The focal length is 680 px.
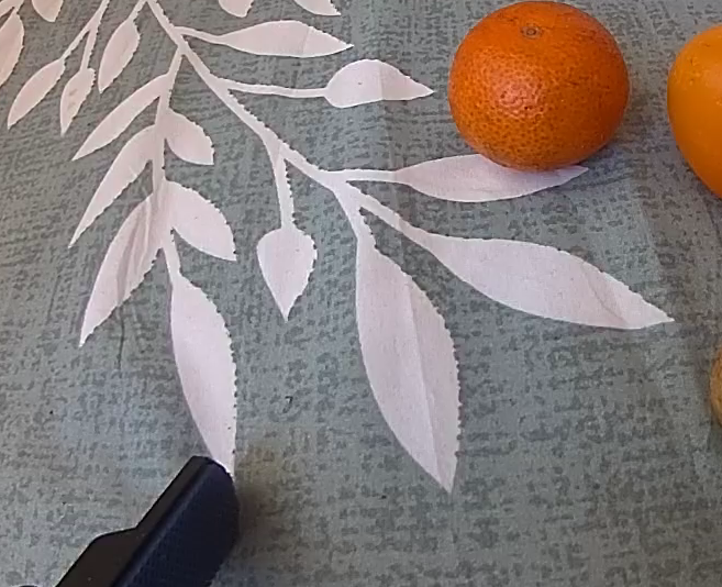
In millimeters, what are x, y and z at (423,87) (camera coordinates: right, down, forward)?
(15, -52, 167)

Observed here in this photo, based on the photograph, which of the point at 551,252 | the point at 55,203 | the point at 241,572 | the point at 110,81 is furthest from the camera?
the point at 110,81

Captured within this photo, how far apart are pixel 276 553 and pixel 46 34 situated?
20.9 cm

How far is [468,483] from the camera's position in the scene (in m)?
0.11

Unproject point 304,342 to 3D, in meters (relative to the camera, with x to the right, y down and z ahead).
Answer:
(-0.011, 0.010, 0.133)

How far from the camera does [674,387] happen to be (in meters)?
0.11

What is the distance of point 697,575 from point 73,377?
0.423 ft

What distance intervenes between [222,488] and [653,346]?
8.1 cm

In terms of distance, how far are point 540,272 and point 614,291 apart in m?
0.01

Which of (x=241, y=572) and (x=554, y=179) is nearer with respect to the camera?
(x=241, y=572)

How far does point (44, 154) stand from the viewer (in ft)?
0.62

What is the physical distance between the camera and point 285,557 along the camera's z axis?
11.0 cm

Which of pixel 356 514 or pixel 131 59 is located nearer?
pixel 356 514

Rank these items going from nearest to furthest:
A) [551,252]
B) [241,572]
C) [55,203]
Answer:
1. [241,572]
2. [551,252]
3. [55,203]

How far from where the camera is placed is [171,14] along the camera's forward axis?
21.4 centimetres

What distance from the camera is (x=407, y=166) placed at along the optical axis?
6.00 inches

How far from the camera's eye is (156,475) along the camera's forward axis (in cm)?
12.3

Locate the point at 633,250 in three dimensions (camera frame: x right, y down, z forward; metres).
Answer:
(0.054, -0.009, 0.128)

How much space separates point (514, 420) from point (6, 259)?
0.14m

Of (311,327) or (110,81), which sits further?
(110,81)

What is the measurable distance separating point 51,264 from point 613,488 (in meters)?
0.14

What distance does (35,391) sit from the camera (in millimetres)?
141

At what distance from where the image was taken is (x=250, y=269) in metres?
0.15
